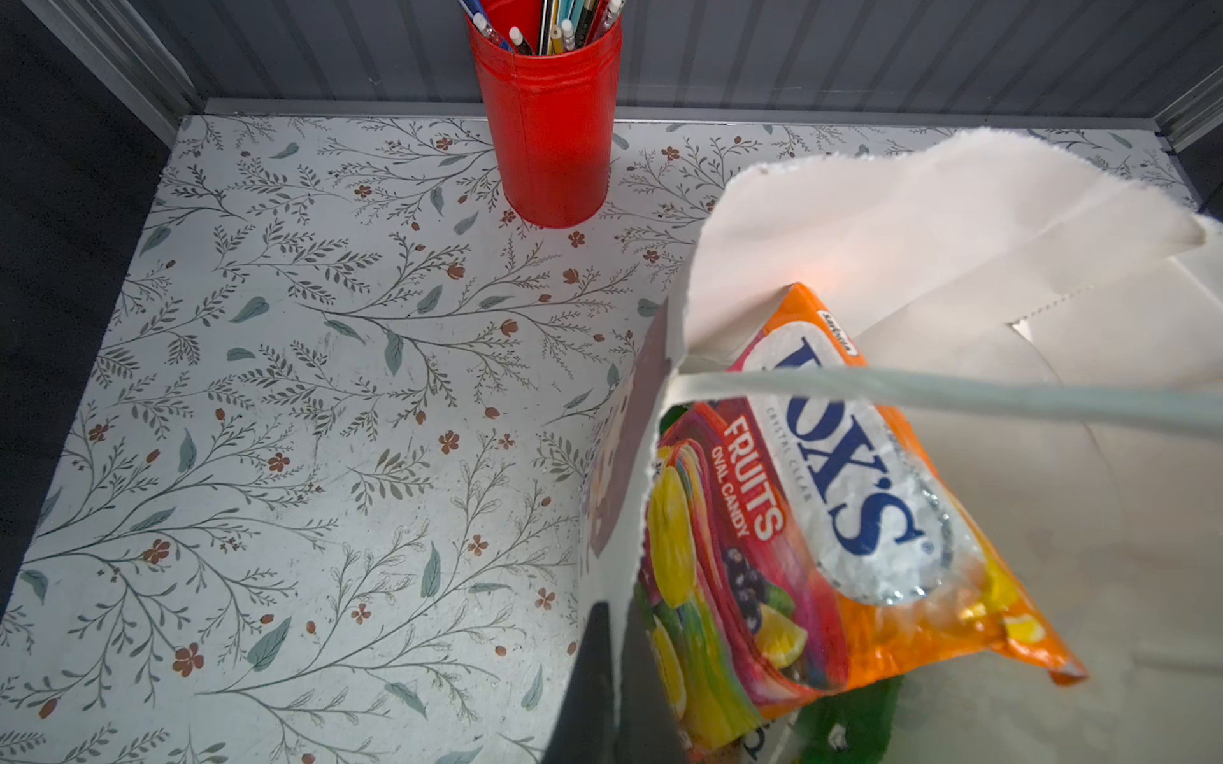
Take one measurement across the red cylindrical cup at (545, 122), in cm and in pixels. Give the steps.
Physical size ≈ 14.4 cm
Endpoints: (545, 56), (545, 226)
Apparent size = 226 − 56 = 170 px
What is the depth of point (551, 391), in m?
0.36
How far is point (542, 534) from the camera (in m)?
0.33
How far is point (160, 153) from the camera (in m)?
0.44
